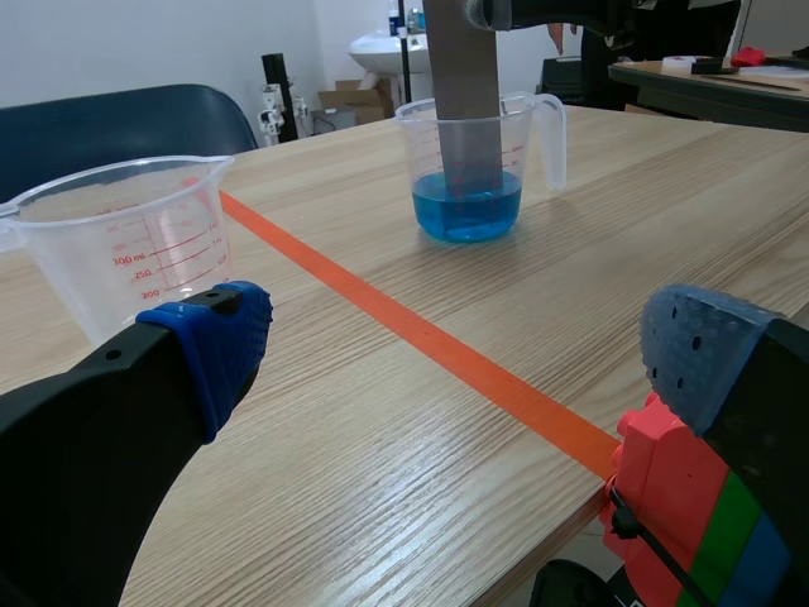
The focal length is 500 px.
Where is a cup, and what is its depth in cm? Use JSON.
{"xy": [133, 234], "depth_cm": 20.5}
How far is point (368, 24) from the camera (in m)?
2.255
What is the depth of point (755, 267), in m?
0.295
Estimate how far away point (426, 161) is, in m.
0.326
